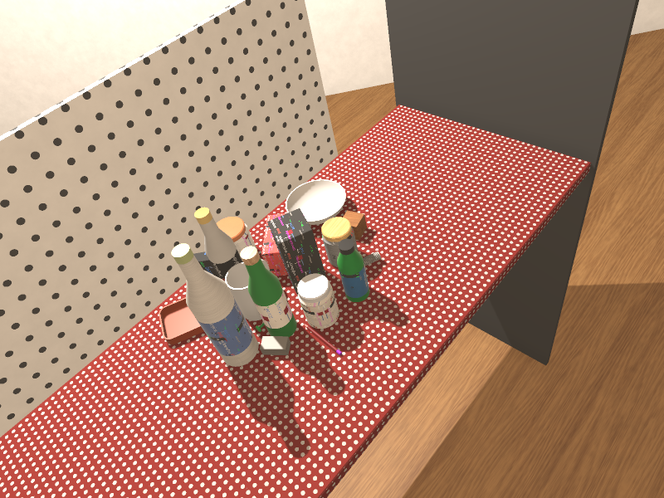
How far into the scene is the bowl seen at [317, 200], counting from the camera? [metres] 1.27
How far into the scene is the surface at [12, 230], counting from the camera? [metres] 1.17
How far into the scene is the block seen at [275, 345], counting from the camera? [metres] 0.98
